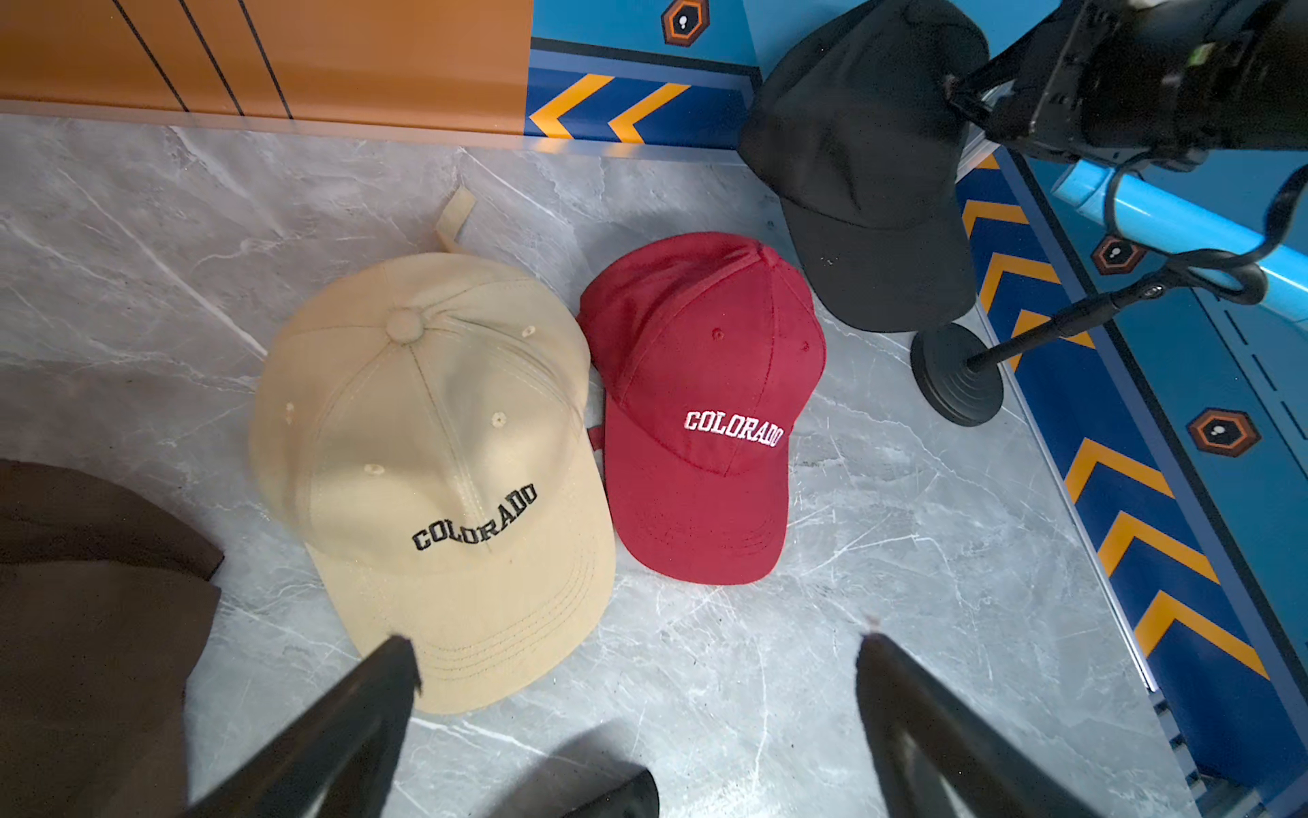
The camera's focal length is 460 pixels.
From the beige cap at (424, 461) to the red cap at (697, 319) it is 18.7 cm.
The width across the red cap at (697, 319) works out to 15.9 cm.
